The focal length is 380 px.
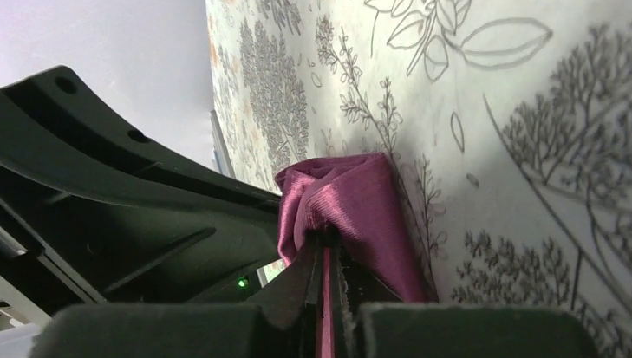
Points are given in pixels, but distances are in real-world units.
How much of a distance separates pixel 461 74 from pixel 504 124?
15mm

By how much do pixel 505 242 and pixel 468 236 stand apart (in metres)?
0.01

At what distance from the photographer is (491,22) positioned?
0.07 m

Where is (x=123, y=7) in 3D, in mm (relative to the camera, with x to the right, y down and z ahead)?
(-235, -210, 470)

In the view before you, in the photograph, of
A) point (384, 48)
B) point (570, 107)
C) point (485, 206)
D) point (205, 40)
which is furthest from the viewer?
point (205, 40)

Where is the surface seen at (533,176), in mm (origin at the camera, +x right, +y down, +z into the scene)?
(39, 0, 66)

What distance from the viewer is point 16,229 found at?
0.13m

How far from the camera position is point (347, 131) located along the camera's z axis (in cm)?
13.8

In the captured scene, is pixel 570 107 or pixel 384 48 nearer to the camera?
pixel 570 107

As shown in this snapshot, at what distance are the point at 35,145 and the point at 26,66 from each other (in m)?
0.46

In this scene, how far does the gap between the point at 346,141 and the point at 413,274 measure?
0.06 meters

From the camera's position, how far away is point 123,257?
14.9 cm

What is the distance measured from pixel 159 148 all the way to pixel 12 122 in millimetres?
48

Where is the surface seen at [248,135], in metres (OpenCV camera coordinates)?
(-0.059, -0.038, 0.331)

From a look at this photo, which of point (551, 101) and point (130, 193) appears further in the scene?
point (130, 193)

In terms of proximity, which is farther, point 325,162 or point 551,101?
point 325,162

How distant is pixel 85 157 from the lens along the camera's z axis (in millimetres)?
134

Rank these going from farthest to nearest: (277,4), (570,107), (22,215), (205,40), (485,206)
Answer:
(205,40)
(277,4)
(22,215)
(485,206)
(570,107)

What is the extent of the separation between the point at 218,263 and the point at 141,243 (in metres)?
0.03

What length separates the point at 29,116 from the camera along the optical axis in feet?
0.43

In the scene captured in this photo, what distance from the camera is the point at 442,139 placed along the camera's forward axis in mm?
88

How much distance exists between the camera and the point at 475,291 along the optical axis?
3.37 inches

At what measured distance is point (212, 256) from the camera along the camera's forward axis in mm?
148
